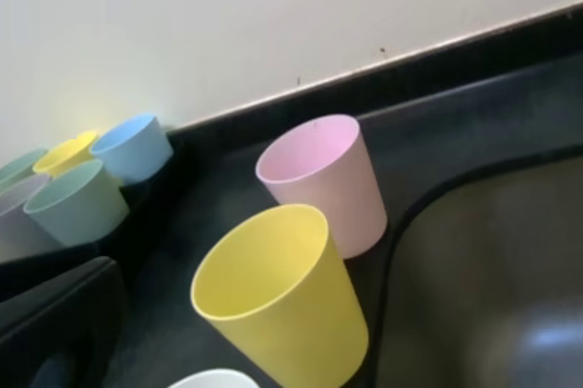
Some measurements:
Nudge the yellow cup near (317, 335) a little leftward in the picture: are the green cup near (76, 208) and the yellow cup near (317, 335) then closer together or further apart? closer together
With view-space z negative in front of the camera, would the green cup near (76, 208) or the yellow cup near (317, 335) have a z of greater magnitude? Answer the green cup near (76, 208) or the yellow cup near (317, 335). the green cup
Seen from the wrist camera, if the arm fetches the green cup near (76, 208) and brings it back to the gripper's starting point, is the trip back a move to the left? no
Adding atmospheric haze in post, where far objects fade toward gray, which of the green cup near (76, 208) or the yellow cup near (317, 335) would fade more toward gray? the green cup
